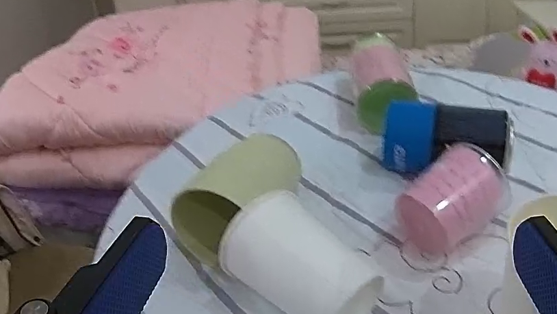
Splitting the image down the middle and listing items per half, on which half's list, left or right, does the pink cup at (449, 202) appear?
right
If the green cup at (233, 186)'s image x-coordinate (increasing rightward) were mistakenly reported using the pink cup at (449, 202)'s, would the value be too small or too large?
too large
